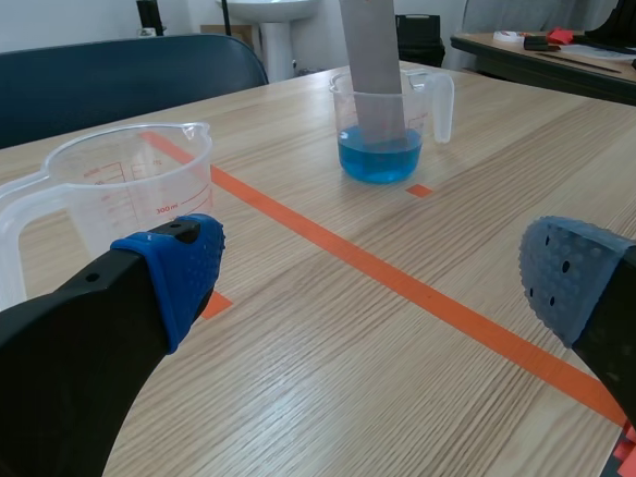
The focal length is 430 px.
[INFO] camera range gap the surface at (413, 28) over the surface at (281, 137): 2131 millimeters
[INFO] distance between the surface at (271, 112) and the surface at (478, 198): 324 millimeters
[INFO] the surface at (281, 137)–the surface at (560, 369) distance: 383 millimeters
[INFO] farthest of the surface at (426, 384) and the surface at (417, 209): the surface at (417, 209)
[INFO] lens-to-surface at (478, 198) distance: 378 millimeters
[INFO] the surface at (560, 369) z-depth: 220 millimeters
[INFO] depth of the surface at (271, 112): 587 millimeters
